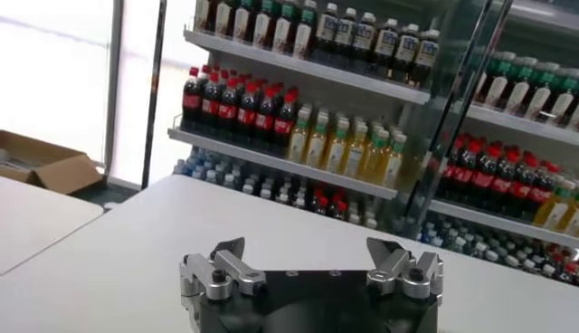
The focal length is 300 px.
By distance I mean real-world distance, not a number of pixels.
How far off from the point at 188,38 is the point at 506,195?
127.9cm

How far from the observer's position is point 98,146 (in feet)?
6.132

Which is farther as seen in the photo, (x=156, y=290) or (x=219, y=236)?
(x=219, y=236)

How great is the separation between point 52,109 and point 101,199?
652mm

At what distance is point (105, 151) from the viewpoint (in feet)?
6.035

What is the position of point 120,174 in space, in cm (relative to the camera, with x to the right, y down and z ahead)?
(-108.4, 1.9, 190.3)

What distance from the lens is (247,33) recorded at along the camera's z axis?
1050 millimetres

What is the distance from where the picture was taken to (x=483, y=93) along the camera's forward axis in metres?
1.032

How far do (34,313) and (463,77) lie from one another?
1.056 metres

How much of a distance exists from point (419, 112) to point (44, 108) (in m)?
2.146

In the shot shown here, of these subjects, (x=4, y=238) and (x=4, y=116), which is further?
(x=4, y=116)

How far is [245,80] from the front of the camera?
114.9 centimetres

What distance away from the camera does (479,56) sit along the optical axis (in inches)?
33.55

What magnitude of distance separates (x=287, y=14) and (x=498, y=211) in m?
1.046

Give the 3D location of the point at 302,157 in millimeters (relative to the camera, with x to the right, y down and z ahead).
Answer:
(48, -50, 1117)

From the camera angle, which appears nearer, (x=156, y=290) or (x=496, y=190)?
(x=156, y=290)

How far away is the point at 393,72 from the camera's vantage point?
3.441 ft

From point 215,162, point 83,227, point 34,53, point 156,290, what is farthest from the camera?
point 34,53

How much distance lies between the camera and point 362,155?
109.1 cm

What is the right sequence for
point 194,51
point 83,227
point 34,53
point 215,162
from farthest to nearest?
point 34,53 → point 194,51 → point 215,162 → point 83,227

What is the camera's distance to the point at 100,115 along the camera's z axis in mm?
1809

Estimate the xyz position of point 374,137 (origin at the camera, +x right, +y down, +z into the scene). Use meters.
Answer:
(0.311, -0.124, 1.087)

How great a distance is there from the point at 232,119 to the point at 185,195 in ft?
2.001
